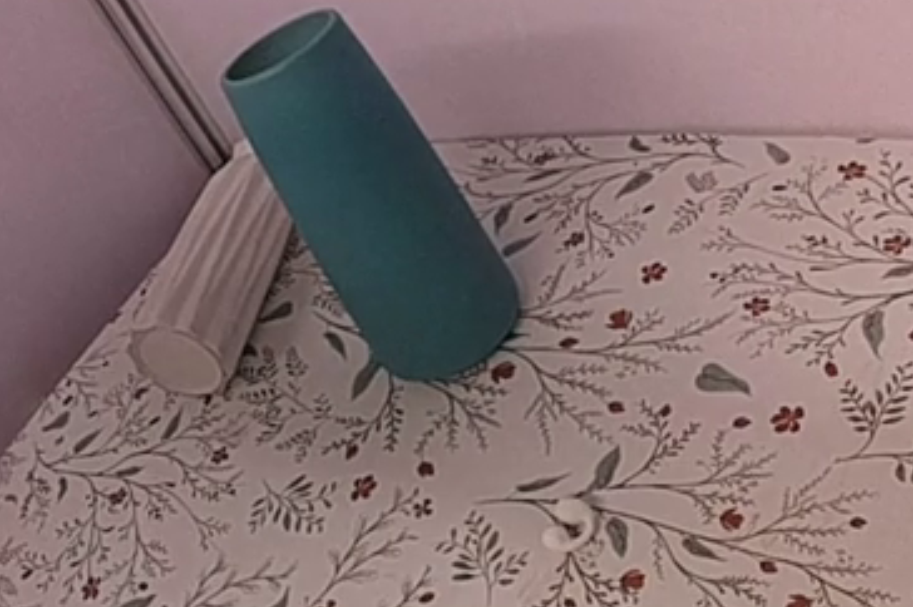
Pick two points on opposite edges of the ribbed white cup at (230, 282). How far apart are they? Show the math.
Physical size ≈ 8.1 cm
Edge pixels: (171, 246), (263, 303)
Size in the image = √((263 − 171)² + (303 − 246)²) = 108 px
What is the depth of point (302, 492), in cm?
49.6
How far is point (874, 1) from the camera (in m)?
0.448
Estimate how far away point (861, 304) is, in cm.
42.6
